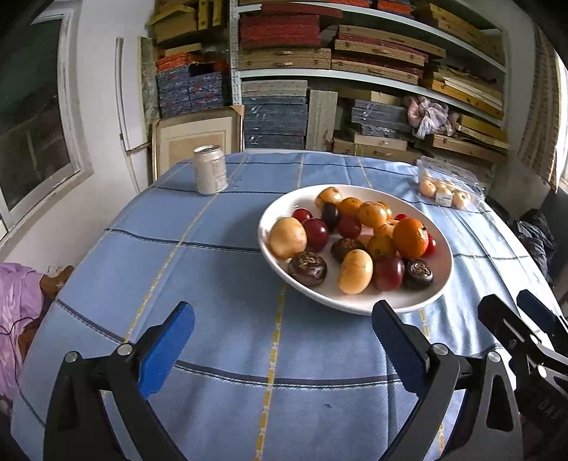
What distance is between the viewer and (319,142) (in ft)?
4.246

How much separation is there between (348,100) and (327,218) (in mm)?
1246

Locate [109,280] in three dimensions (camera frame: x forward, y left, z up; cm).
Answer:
(22.7, 23.7, -6.5)

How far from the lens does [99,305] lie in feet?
0.634

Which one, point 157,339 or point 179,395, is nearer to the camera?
point 157,339

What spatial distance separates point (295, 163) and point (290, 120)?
83.9 cm

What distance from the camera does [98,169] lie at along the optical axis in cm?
89.7

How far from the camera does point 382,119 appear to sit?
1.115 meters

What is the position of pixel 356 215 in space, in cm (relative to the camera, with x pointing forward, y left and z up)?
(27.6, -9.4, 2.0)

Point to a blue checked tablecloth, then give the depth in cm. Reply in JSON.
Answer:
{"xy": [218, 269], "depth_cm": 25.9}

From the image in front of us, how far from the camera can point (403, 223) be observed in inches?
8.52

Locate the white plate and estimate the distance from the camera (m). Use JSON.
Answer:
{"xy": [432, 294], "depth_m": 0.183}

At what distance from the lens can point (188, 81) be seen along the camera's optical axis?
1139mm

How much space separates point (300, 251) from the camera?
23.9cm

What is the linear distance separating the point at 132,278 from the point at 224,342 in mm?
159

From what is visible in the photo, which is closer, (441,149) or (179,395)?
(179,395)

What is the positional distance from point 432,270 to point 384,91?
52.80 inches

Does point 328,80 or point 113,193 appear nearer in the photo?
point 113,193

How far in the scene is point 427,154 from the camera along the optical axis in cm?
112.4
